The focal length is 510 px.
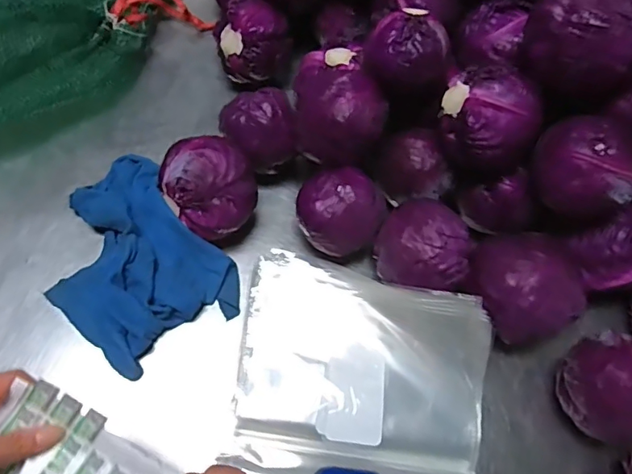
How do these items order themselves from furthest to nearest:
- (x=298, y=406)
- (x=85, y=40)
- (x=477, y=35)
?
(x=85, y=40)
(x=477, y=35)
(x=298, y=406)

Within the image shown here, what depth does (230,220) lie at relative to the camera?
58.4 centimetres

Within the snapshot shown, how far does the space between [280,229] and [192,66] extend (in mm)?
309

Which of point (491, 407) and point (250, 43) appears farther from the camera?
point (250, 43)

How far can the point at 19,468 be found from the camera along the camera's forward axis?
1.141 feet

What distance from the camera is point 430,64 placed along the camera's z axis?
57.2 cm

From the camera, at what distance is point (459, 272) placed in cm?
58.1

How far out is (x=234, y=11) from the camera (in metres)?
0.682

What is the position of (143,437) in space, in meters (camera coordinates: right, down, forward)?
(-0.191, 0.221, 0.554)

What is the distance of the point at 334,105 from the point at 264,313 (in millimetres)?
251

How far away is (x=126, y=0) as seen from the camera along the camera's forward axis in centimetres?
74.9

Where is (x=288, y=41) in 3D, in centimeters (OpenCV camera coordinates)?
(-4.0, -27.5, 71.8)

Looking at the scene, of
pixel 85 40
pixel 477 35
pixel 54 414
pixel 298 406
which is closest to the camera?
pixel 54 414

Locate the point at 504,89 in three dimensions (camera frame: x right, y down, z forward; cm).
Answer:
(20.0, -15.7, 55.5)

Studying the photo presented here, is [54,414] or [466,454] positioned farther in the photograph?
[466,454]

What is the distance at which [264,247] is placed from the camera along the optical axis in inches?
26.13

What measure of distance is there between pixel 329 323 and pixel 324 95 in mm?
259

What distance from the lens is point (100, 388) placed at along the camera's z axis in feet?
1.874

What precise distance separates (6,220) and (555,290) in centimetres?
67.8

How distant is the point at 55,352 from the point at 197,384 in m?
0.170

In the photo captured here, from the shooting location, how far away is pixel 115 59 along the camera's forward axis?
28.44 inches

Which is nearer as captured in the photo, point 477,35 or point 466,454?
point 466,454

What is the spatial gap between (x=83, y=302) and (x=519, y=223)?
529 mm
